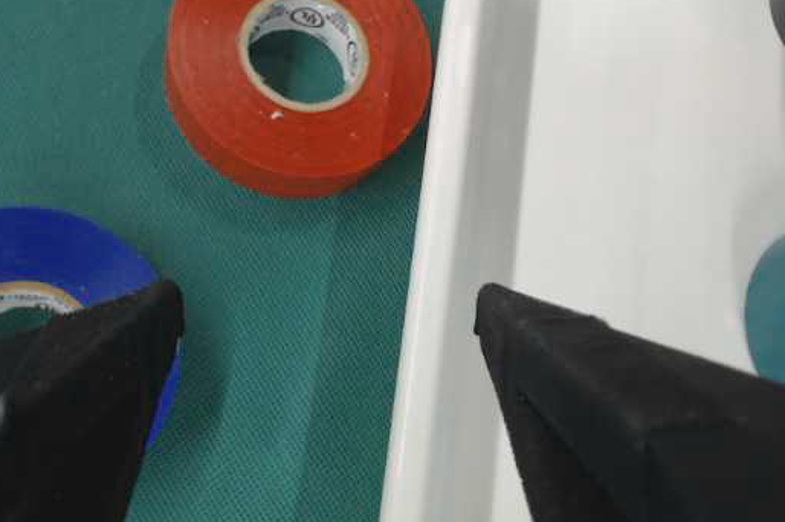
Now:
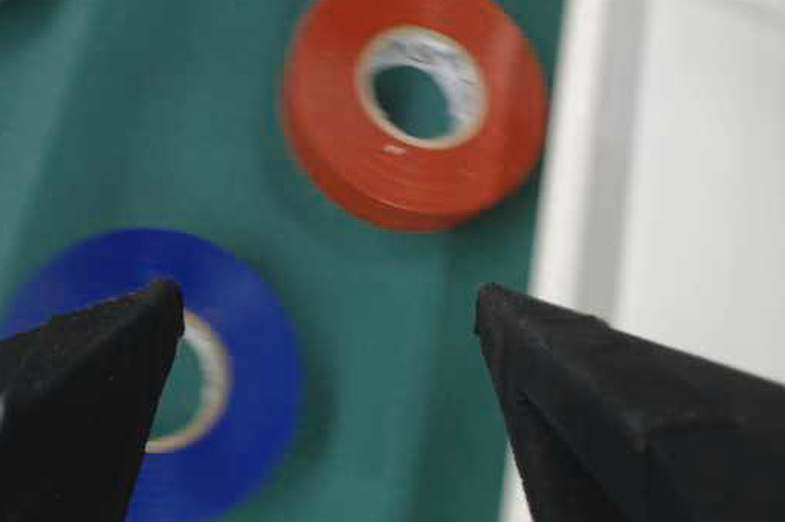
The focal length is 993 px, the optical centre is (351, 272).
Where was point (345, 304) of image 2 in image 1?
[232, 274]
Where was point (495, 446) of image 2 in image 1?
[384, 408]
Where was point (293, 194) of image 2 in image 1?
[176, 165]
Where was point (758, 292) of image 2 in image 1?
[651, 245]
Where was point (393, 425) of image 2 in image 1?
[284, 393]
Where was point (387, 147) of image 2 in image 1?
[269, 112]
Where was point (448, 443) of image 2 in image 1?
[340, 409]
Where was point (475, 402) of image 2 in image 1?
[367, 366]
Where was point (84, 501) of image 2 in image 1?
on the gripper
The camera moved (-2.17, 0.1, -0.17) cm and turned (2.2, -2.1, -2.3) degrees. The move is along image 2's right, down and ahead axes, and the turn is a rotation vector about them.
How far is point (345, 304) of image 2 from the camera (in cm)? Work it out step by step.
Match in image 1: (232, 274)
Lens distortion: small
Corrected for the turn = (232, 274) rotated by (-2.2, 2.1, 2.3) degrees = (268, 308)
Shift in x = 268 - 345 = -77 px
Pixels from centre = 268 - 351 = -83 px
Depth = (focal length * move right - pixels from centre * move ahead) / shift = (993 * (-2.17) - (-83) * (-0.17)) / (-77) = (-2154.81 - 14.11) / (-77) = -2168.92 / (-77) = 28.2 cm
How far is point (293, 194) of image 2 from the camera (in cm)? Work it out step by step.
Match in image 1: (176, 165)
Lens distortion: small
Corrected for the turn = (176, 165) rotated by (-2.2, 2.1, 2.3) degrees = (217, 198)
Shift in x = 217 - 293 = -76 px
Pixels from centre = 217 - 351 = -134 px
Depth = (focal length * move right - pixels from centre * move ahead) / shift = (993 * (-2.17) - (-134) * (-0.17)) / (-76) = (-2154.81 - 22.78) / (-76) = -2177.59 / (-76) = 28.7 cm
